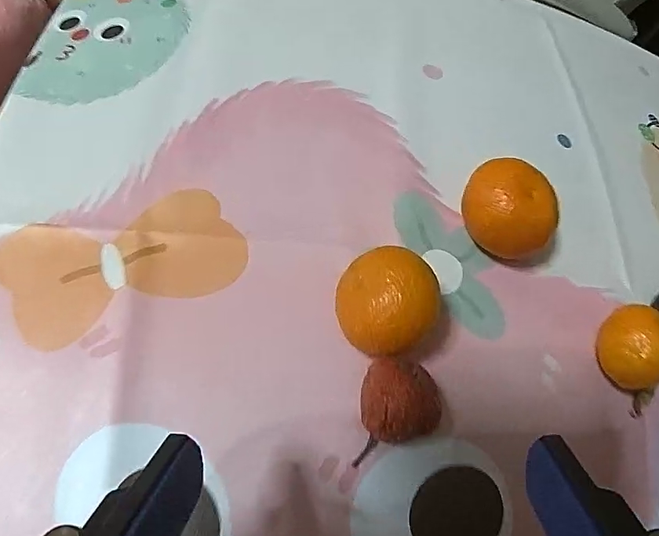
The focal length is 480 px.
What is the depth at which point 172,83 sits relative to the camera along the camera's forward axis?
226mm

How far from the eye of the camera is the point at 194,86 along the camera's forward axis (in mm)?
227

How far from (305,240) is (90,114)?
12.7 centimetres

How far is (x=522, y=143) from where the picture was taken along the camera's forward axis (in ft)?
0.830

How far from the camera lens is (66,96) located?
0.699 ft

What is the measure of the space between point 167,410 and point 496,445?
13.1 centimetres

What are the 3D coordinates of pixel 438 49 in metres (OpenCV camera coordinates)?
(0.065, -0.136, 0.273)

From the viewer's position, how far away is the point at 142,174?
0.662 feet

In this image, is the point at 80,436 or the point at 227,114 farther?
the point at 227,114

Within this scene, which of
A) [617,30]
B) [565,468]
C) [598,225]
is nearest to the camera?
[565,468]

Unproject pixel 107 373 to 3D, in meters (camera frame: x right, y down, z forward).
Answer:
(-0.084, 0.038, 0.165)

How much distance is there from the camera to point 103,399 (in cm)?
16.1

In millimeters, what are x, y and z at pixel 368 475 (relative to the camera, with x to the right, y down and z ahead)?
(14, 77, 167)

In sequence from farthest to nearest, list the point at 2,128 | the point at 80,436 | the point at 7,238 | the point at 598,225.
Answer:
the point at 598,225, the point at 2,128, the point at 7,238, the point at 80,436

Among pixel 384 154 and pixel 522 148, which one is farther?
pixel 522 148

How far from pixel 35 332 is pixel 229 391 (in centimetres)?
8.3

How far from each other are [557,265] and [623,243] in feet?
0.190

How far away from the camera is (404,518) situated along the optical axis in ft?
0.533

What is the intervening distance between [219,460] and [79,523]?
0.198ft

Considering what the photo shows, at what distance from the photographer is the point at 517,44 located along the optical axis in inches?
11.66

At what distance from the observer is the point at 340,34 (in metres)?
0.261

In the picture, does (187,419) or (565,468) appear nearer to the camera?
(565,468)

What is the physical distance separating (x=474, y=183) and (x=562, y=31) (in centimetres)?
23.1
